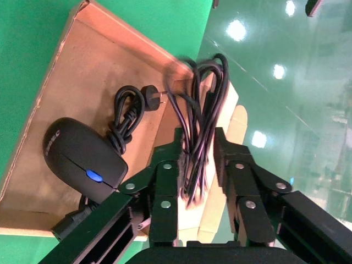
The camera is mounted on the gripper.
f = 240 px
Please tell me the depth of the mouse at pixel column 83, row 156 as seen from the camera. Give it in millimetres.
It's 258 millimetres away.
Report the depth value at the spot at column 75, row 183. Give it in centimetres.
Roughly 25.7 centimetres.
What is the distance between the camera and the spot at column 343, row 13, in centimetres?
It's about 262.2 centimetres away.
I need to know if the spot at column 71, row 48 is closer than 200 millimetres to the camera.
nope
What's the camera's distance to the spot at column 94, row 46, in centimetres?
Approximately 28.2 centimetres.
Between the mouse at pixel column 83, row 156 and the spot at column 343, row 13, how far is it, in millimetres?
roughly 3376 millimetres
